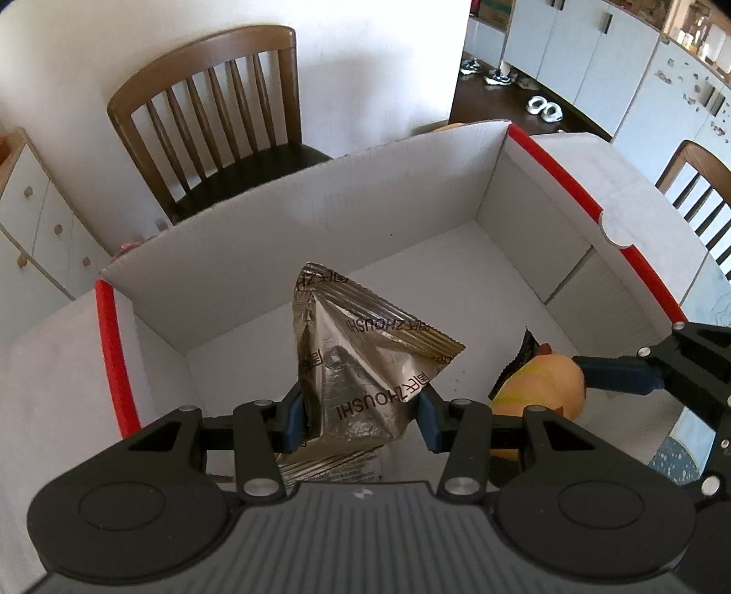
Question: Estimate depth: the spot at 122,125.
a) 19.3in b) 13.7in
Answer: a) 19.3in

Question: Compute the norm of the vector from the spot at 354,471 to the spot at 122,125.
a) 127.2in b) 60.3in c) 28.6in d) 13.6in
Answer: c) 28.6in

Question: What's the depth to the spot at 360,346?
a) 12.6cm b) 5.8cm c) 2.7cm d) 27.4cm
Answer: a) 12.6cm

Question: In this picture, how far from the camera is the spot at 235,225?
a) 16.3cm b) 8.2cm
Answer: a) 16.3cm

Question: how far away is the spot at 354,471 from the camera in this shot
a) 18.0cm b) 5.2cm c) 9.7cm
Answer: a) 18.0cm

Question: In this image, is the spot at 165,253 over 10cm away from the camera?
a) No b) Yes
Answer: b) Yes

